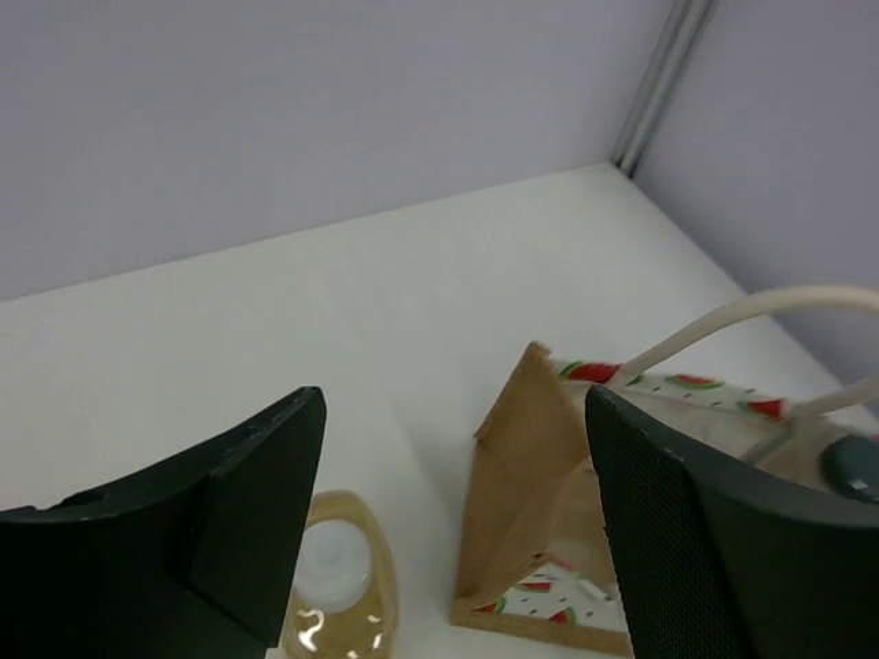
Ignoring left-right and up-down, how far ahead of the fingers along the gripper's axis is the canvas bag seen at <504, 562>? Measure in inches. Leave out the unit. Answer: 0.6
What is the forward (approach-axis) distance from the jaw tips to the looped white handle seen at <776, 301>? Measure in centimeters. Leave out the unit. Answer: 7.2
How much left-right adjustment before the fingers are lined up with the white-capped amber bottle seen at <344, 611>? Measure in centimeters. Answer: 4.1 left
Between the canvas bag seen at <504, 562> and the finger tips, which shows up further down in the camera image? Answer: the canvas bag seen at <504, 562>
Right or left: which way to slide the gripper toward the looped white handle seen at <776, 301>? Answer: right
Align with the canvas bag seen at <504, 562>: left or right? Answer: right
